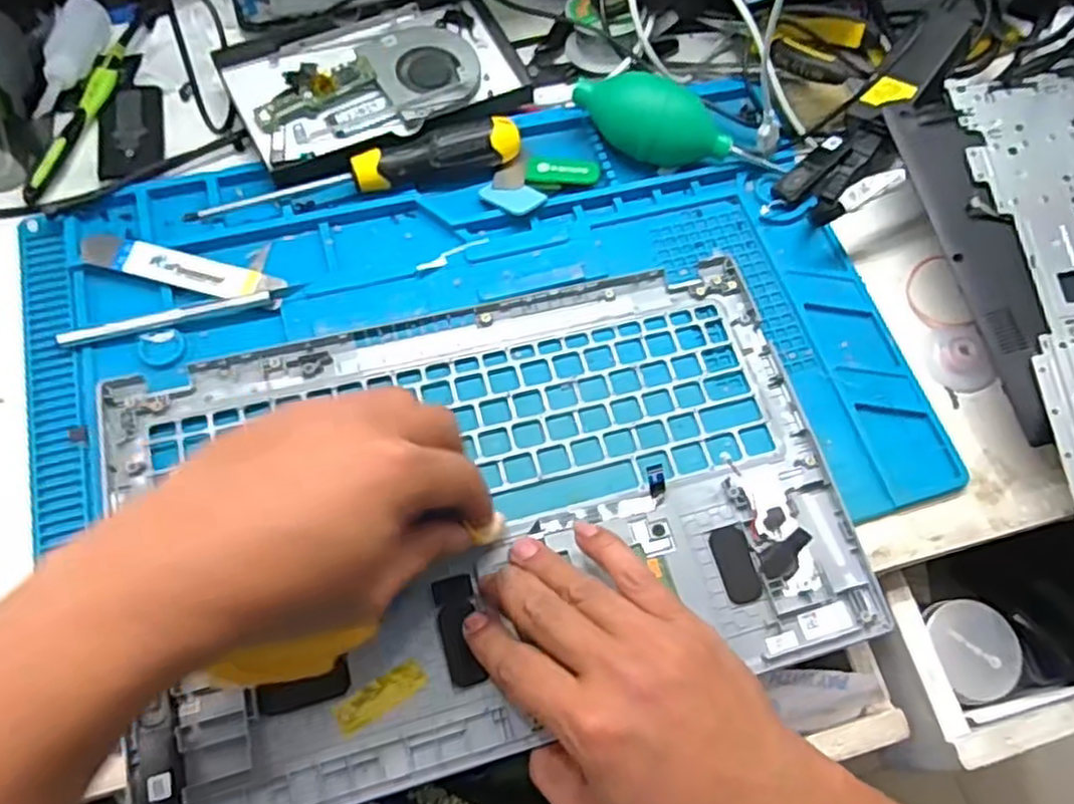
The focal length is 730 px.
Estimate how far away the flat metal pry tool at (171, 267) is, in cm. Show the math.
Opposite edges: (82, 240), (283, 290)
True size parallel to the image plane ≈ 11.9 cm
Apparent size = √((283 − 82)² + (290 − 240)²) = 207 px
Depth = focal length × true size / apparent size = 730 × 11.9 / 207 = 42.0 cm
